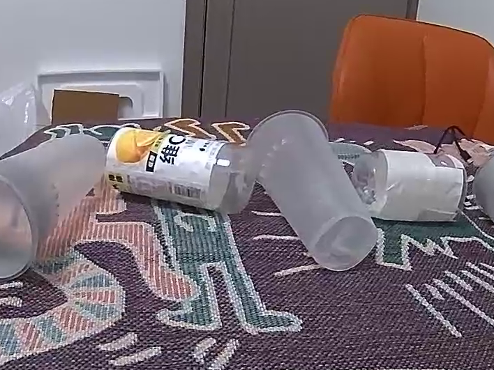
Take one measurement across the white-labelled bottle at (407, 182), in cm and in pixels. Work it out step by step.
Physical size ≈ 6.7 cm
Edges: (406, 221), (409, 150)
Size in pixels = √((409 − 406)² + (221 − 150)²) = 71 px
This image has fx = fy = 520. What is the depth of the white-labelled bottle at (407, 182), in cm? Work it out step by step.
Depth = focal length × physical size / size in pixels = 520 × 6.7 / 71 = 49.1 cm
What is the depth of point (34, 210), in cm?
34.5
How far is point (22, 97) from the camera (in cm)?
159.9
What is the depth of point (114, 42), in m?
1.69
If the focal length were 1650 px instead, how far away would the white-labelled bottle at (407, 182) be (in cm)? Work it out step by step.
Depth = focal length × physical size / size in pixels = 1650 × 6.7 / 71 = 155.7 cm
